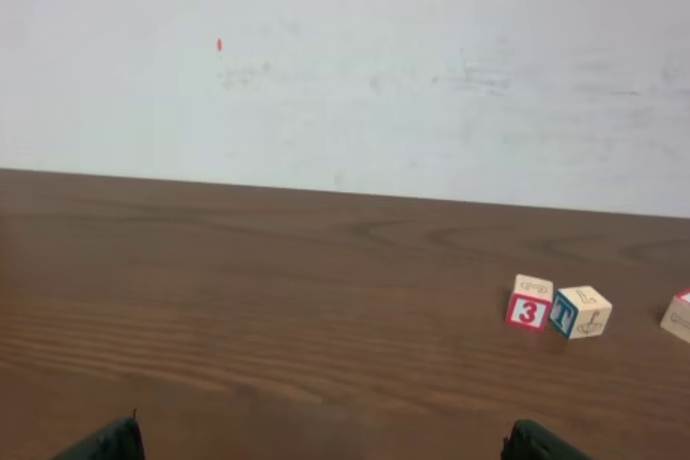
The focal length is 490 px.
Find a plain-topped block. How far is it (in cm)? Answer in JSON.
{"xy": [581, 313], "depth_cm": 37.4}
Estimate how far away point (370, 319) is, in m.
0.41
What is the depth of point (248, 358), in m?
0.36
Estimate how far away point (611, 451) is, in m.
0.30
